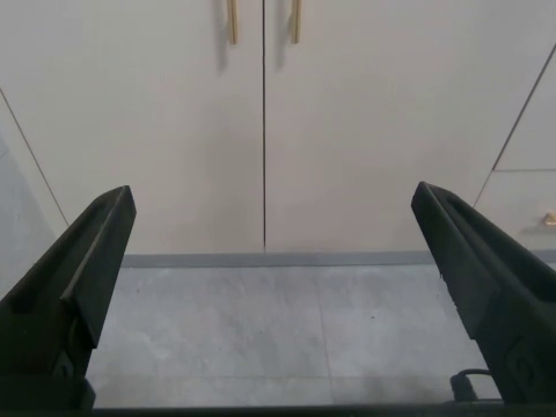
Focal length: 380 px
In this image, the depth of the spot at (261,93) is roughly 57cm.
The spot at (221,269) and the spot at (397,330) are 44cm apart.
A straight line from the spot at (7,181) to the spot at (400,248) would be 80cm long.
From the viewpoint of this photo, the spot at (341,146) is 65cm away.
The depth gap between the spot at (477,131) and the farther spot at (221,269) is 30cm.
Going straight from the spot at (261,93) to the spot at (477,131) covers 37cm.
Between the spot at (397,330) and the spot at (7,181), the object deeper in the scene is the spot at (397,330).
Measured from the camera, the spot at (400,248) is 87cm away.
